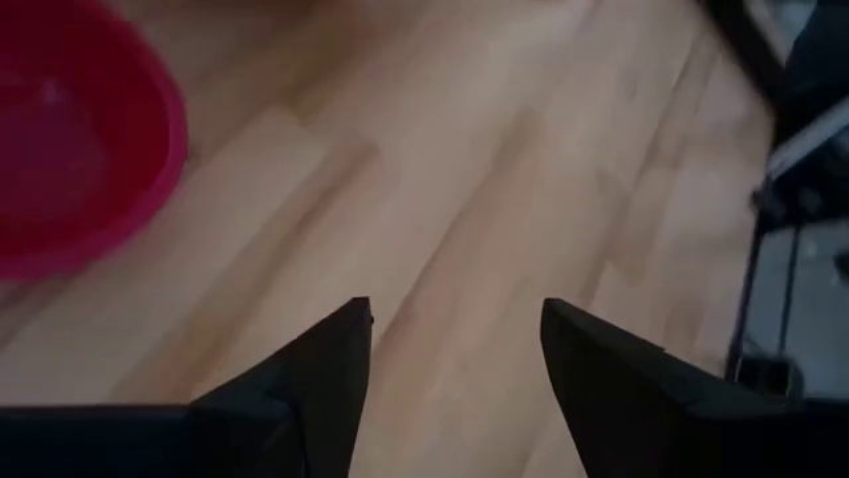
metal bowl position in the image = Metal bowl not found
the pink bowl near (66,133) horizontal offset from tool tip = Left by 18 cm
